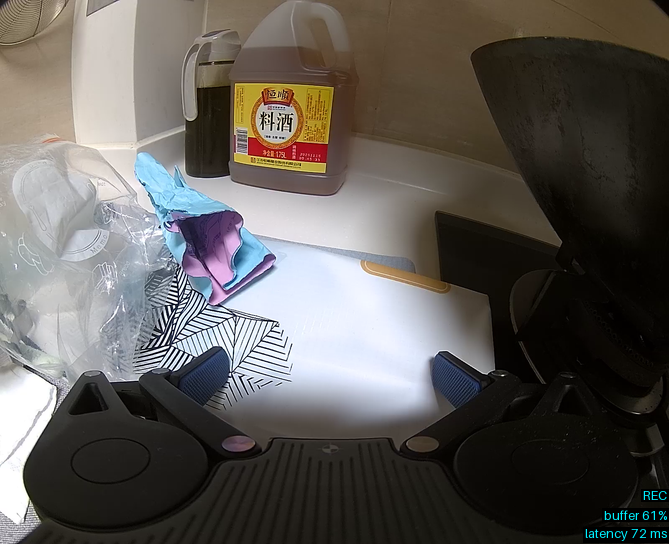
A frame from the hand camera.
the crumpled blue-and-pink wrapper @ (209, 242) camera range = 137 mm.
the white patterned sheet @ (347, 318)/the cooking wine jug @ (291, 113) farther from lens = The cooking wine jug.
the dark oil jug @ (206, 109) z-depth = 308 mm.
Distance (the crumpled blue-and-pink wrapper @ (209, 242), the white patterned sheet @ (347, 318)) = 73 mm.
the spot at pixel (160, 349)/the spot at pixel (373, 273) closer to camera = The spot at pixel (160, 349).
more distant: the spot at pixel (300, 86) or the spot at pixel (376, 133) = The spot at pixel (376, 133).
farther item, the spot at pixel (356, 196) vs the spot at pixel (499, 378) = The spot at pixel (356, 196).
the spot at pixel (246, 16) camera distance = 308 mm.
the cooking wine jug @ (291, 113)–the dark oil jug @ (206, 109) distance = 114 mm.
